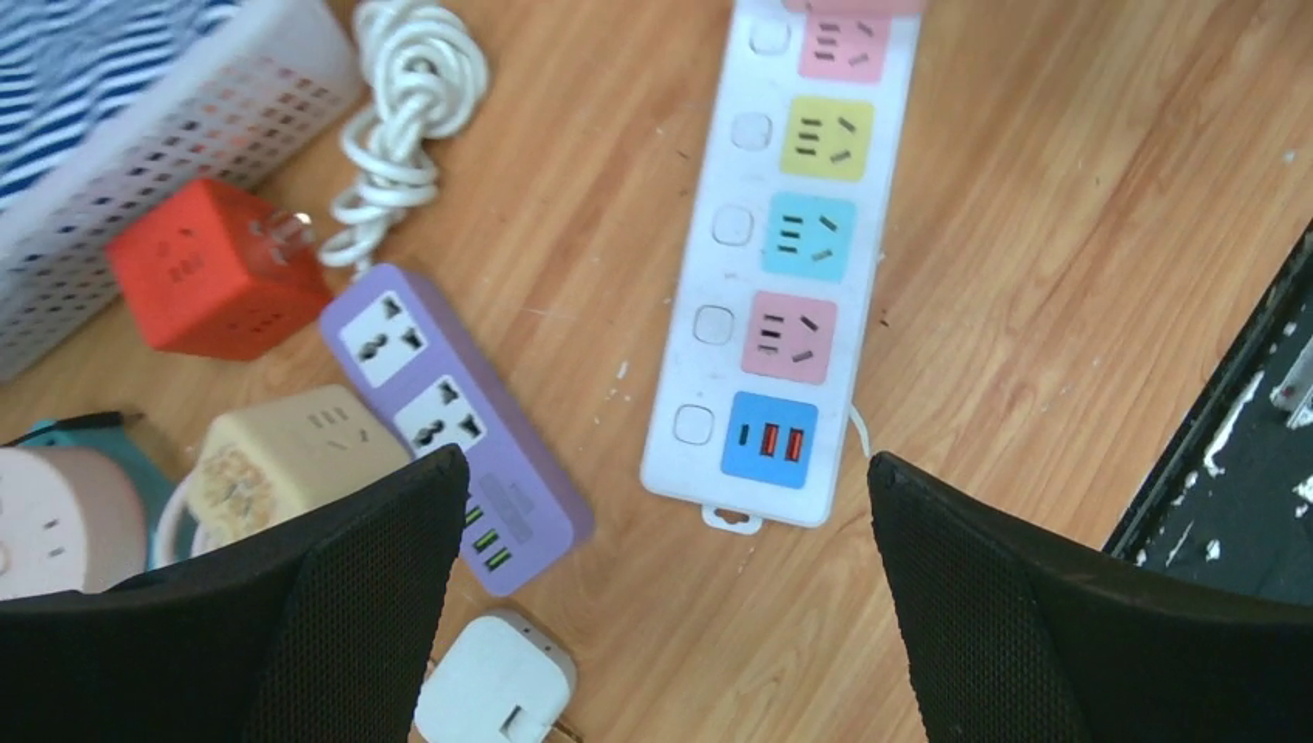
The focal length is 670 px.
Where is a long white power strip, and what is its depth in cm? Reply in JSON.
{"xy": [781, 251], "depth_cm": 27.3}
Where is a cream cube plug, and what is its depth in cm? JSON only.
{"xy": [298, 449], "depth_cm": 25.7}
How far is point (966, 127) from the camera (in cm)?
29.2
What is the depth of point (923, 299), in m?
0.29
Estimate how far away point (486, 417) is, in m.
0.29
